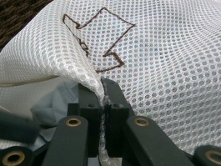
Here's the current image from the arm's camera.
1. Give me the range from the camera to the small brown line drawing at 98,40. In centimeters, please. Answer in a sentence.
The small brown line drawing at 98,40 sits about 16.5 cm away.
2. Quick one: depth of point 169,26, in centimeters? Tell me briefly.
18.7 cm from the camera.
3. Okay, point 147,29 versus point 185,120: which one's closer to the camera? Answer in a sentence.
It looks like point 185,120 is nearer.
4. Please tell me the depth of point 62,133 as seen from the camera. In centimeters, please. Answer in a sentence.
That's 6.2 cm.
